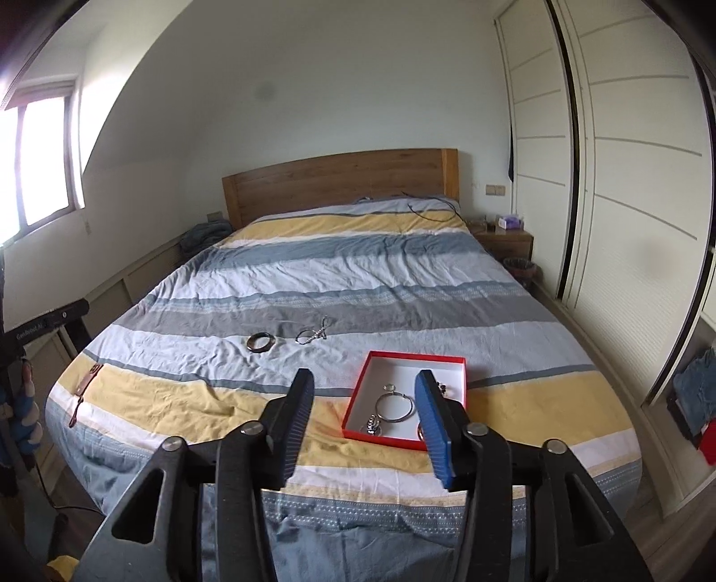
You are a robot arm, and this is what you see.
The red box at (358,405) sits fifty centimetres from the camera.
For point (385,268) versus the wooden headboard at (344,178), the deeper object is the wooden headboard at (344,178).
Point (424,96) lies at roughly one hundred fifty-six centimetres from the camera.
